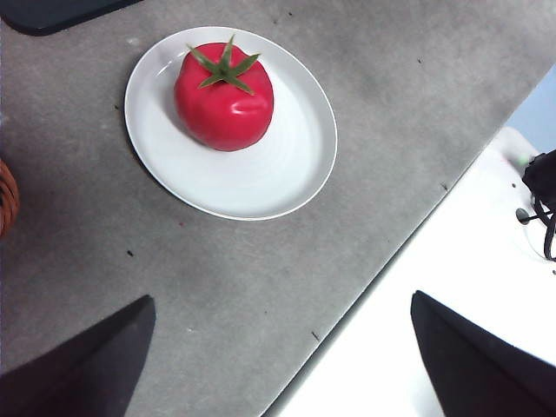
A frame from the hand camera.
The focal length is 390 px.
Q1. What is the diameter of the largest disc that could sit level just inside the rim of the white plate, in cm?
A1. Around 17.5 cm.

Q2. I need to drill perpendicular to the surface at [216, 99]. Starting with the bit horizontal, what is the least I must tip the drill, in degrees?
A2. Around 61°.

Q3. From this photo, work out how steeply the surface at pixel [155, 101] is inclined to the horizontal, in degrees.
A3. Around 13°.

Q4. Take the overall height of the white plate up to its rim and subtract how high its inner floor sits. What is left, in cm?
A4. Around 1.4 cm.

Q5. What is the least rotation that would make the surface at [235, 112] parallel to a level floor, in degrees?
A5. Around 36°.

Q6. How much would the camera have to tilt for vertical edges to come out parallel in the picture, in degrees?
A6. Around 63°.

